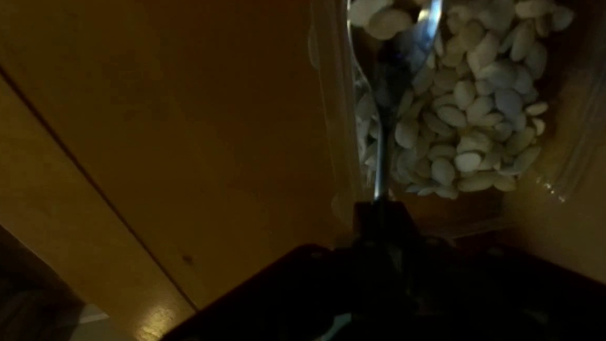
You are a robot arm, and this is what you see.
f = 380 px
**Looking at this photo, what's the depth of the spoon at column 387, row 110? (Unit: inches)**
roughly 5.8in

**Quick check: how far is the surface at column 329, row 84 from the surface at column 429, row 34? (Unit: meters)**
roughly 0.108m

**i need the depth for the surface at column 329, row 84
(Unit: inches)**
roughly 9.5in

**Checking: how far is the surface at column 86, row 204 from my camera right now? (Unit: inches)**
roughly 11.2in

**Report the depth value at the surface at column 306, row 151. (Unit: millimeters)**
roughly 277mm

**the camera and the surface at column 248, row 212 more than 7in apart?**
yes

